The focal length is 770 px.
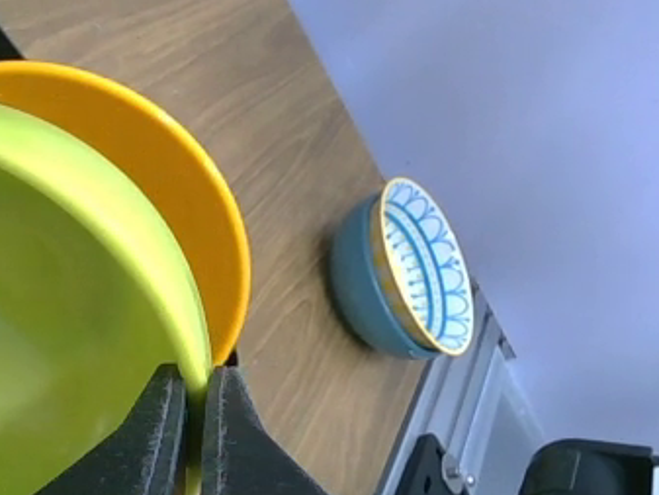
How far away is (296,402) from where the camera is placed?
0.438 meters

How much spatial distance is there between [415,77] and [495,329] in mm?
247

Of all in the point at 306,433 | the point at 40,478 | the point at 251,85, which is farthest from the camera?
the point at 251,85

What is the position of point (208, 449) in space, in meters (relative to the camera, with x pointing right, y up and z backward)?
(-0.016, -0.027, -0.100)

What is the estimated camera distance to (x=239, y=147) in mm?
480

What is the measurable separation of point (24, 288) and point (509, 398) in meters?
0.606

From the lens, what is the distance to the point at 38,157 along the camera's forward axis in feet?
0.391

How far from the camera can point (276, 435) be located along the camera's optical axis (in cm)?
41.1

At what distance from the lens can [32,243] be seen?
0.168m

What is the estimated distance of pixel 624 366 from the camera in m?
0.711

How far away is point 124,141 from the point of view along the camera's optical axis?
0.213m

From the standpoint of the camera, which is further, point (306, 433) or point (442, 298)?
point (442, 298)

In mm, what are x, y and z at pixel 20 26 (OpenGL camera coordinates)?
(-146, 105, -352)

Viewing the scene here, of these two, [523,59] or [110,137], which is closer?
[110,137]

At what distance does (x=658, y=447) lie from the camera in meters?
0.736

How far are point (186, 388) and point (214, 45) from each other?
40.1 centimetres

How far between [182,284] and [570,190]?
0.564 m

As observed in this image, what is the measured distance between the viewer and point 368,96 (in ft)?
2.159

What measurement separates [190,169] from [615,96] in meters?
0.480

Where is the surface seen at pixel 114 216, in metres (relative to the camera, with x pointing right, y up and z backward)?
(-0.035, 0.005, -0.123)

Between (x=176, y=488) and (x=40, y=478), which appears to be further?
(x=40, y=478)

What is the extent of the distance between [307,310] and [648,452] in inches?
8.12

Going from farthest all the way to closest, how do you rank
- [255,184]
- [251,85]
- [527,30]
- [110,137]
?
1. [527,30]
2. [251,85]
3. [255,184]
4. [110,137]
